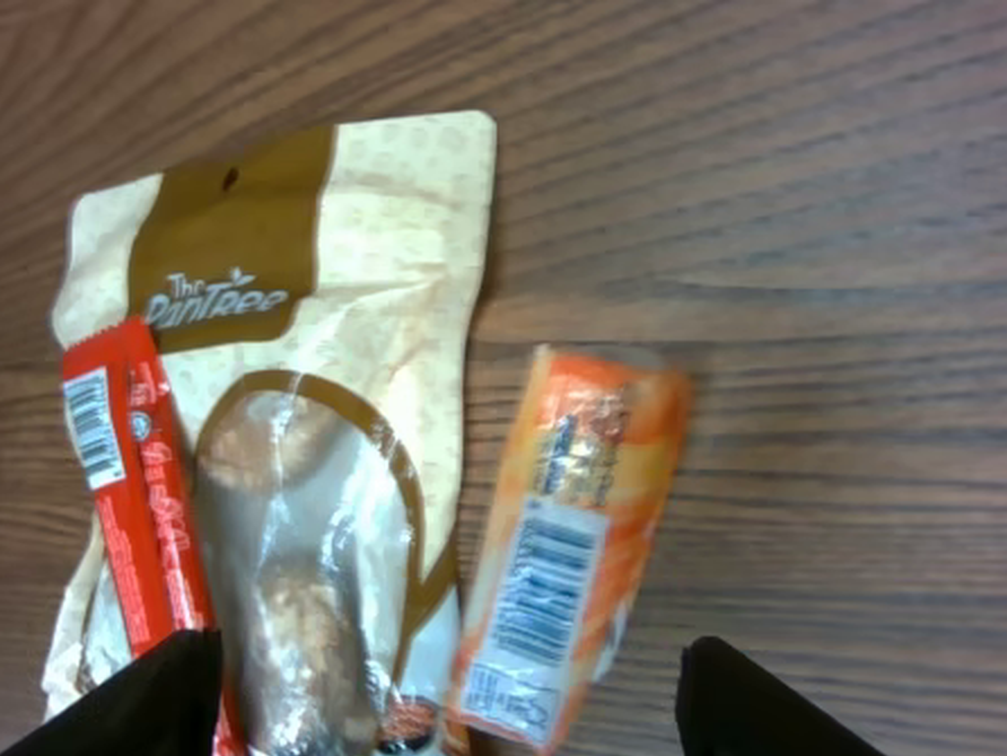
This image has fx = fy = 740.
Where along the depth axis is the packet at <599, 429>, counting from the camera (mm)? around 127 millimeters
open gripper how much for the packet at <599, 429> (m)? around 0.032 meters
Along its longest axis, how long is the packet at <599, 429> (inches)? around 2.9 inches
